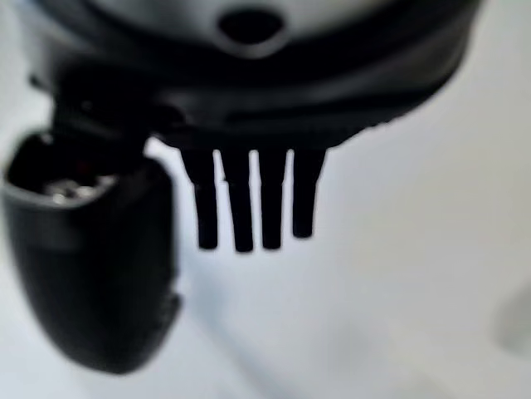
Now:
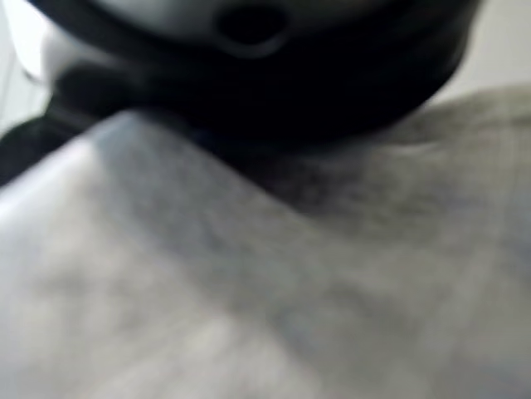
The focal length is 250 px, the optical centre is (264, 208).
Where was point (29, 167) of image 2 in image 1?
out of view
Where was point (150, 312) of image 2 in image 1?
out of view
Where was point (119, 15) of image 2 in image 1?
moved
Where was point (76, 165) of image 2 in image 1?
out of view
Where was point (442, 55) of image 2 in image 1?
on the gripper
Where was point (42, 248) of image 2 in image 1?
out of view
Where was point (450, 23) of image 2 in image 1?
on the gripper
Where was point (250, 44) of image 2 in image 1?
on the gripper
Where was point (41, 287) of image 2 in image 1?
out of view
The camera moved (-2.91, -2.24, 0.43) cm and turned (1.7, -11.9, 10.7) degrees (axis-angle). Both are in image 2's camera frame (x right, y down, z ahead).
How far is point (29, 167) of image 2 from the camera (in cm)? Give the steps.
In image 1: out of view, so can't triangulate
Depth ≈ 7.0 cm
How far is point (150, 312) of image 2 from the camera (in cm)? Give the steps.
In image 1: out of view, so can't triangulate
Depth ≈ 4.7 cm
